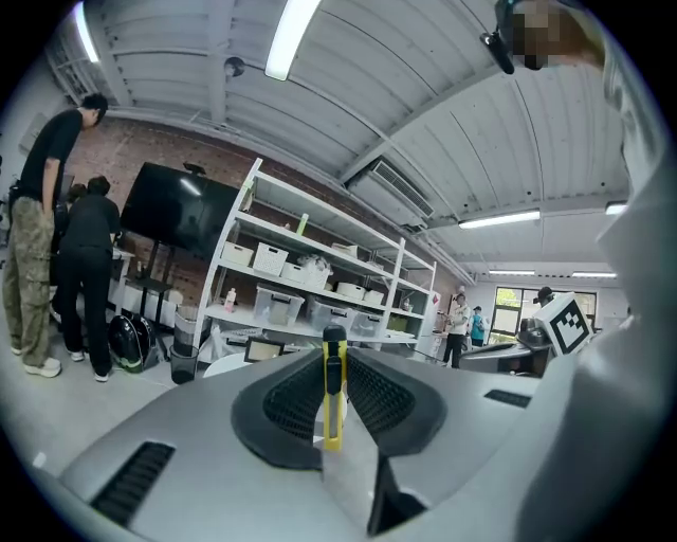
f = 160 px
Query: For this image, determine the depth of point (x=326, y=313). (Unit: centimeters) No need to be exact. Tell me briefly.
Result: Point (x=326, y=313) sits 149 cm from the camera.
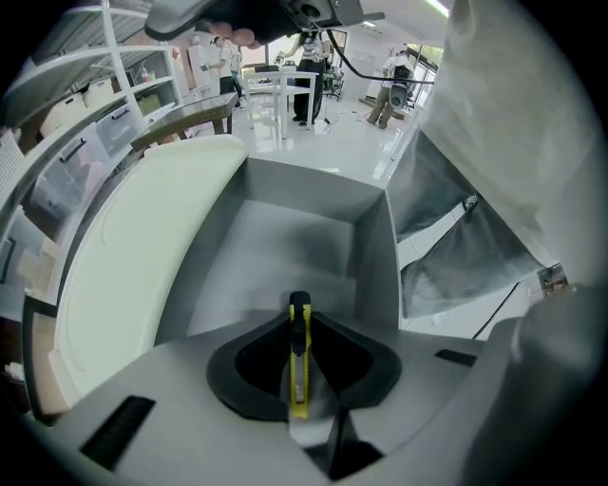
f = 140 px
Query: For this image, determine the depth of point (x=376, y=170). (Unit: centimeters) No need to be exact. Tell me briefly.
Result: Point (x=376, y=170) sits 139 cm from the camera.
